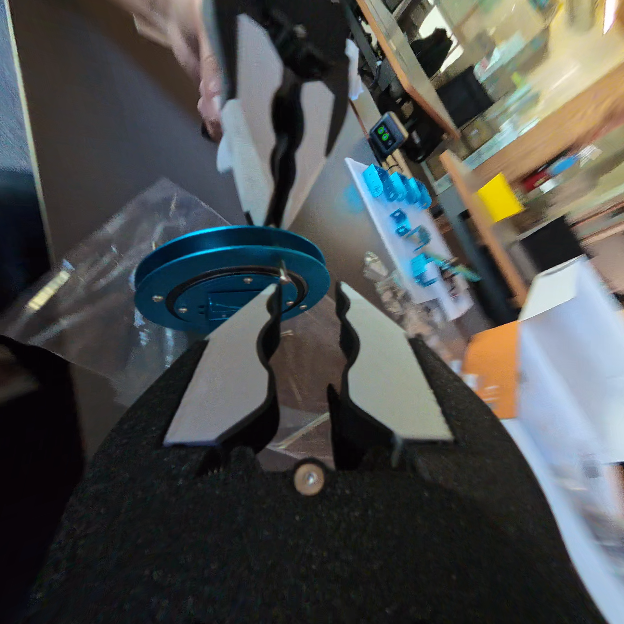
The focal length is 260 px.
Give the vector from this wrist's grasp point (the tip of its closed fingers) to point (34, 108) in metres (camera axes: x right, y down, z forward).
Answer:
(-0.212, -0.141, 0.049)

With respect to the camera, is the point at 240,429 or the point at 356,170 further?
the point at 356,170

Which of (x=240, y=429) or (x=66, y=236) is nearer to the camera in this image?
(x=240, y=429)

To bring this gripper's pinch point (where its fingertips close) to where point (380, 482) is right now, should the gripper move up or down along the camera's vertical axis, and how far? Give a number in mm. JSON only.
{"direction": "down", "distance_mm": 48}

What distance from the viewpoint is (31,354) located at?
15.0cm

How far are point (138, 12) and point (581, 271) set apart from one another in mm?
909

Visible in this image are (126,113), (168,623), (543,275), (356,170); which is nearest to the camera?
(168,623)

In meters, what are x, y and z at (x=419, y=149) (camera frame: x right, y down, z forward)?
(0.921, -1.385, 2.239)

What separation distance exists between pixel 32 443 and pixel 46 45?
322mm

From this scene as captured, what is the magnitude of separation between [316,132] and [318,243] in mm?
196

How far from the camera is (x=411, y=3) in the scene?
151.82 inches

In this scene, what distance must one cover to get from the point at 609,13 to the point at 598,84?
7.765 ft

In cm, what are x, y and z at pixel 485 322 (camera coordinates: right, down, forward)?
(42.4, 2.6, 64.0)

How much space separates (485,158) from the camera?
138.04 inches

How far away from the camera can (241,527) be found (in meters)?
0.04

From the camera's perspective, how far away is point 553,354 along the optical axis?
535 millimetres

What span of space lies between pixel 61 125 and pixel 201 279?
0.21 meters

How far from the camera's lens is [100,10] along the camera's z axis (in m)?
0.28

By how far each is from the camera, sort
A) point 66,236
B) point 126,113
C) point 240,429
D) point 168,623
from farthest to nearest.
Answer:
point 126,113 > point 66,236 > point 240,429 > point 168,623

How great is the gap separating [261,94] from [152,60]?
0.925 ft

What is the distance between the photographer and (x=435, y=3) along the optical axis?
12.137 feet

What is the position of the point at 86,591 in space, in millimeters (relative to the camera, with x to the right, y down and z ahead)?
(-33, 41, 39)

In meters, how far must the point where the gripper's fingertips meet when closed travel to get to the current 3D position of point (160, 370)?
0.12

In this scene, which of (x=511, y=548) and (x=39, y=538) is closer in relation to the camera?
(x=511, y=548)

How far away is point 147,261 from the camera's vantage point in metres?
0.13

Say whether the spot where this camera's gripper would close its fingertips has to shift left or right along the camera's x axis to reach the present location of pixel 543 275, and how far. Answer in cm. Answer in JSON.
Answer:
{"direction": "right", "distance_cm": 58.3}

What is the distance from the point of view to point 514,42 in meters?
3.25
